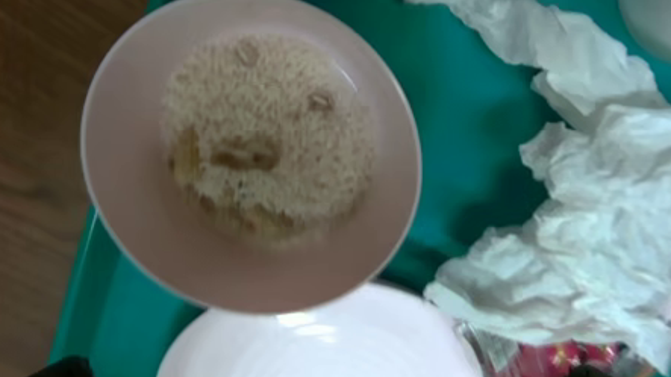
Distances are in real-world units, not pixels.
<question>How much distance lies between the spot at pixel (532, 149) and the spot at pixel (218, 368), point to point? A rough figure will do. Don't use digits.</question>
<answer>one hundred ninety-two millimetres</answer>
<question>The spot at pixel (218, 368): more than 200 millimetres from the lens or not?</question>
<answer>yes</answer>
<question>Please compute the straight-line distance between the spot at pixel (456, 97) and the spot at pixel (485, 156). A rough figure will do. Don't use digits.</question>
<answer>twenty-nine millimetres</answer>
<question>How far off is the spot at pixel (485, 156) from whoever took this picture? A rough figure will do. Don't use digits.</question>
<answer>two hundred twelve millimetres</answer>
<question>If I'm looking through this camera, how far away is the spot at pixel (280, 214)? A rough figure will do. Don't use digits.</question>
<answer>two hundred eleven millimetres</answer>
